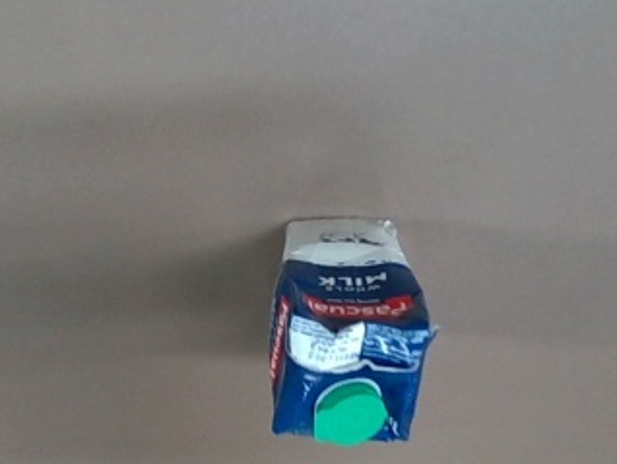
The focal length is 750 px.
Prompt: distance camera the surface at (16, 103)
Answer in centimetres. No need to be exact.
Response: 50 cm

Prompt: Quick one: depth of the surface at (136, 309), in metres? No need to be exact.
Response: 0.54 m

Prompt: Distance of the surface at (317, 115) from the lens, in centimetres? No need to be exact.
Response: 51 cm

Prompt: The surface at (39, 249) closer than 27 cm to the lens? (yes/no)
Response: no

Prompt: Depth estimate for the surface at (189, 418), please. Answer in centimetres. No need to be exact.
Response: 56 cm

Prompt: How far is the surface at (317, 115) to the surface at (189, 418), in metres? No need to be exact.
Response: 0.25 m

